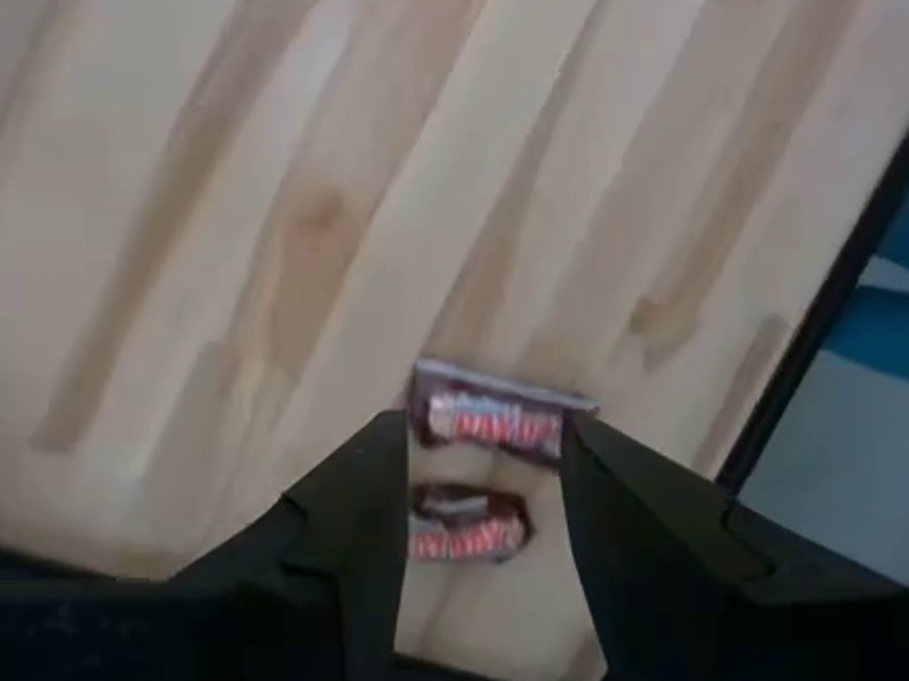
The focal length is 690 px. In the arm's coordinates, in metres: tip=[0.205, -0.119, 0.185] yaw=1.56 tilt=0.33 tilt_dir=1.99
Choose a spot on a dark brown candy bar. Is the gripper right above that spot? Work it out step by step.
Dark brown candy bar: at (469, 519)
Going straight down, the gripper lands at: (314, 277)
Gap right in the picture ≈ 0.063 m
Gap up in the picture ≈ -0.112 m
Picture right, in the arm's axes = (cos(yaw), sin(yaw)) = (cos(1.56), sin(1.56)) = (0.011, 1.000)
Picture up, in the arm's axes = (-sin(yaw), cos(yaw)) = (-1.000, 0.011)
Move = gap right × picture right + gap up × picture up = 0.063 × (0.011, 1.000) + (-0.112) × (-1.000, 0.011) = (0.113, 0.062) m
Goal = tip + move = (0.205, -0.119) + (0.113, 0.062) = (0.318, -0.057) m
Distance to move = √(0.113² + 0.062²) = 0.129 m
Lined up (within 0.02 m)? 0.129 ≥ 0.02, so no
